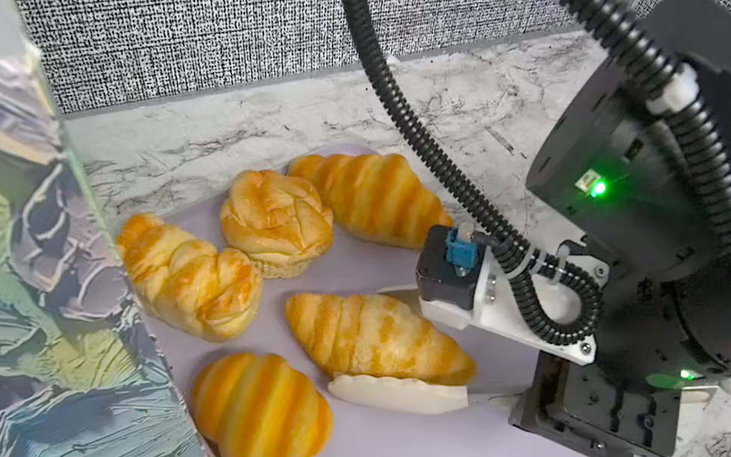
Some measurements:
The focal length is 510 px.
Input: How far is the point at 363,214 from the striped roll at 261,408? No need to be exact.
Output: 186 millimeters
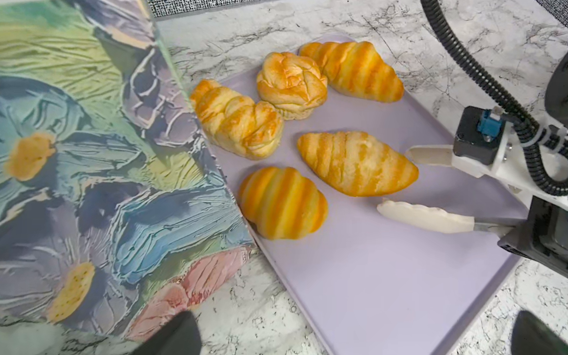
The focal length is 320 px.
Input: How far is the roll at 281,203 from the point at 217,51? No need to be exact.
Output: 263 millimeters
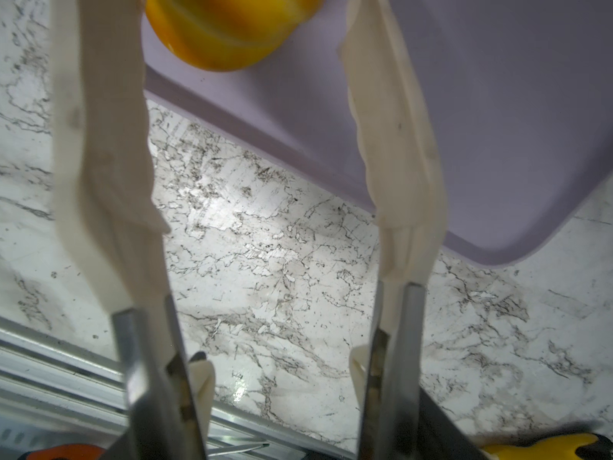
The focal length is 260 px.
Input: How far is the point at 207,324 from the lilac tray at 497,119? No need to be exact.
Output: 213 millimeters
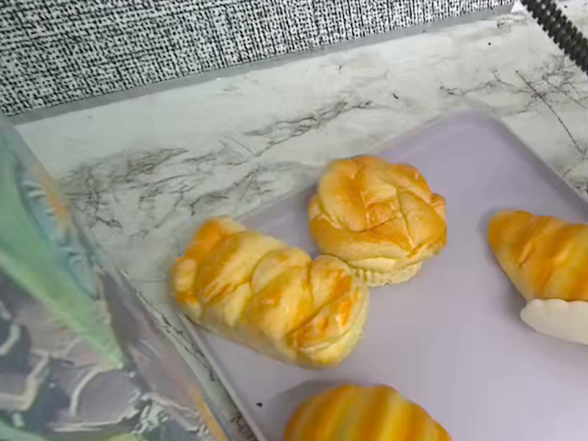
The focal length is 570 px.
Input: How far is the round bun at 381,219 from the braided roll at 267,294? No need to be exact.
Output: 81 millimeters
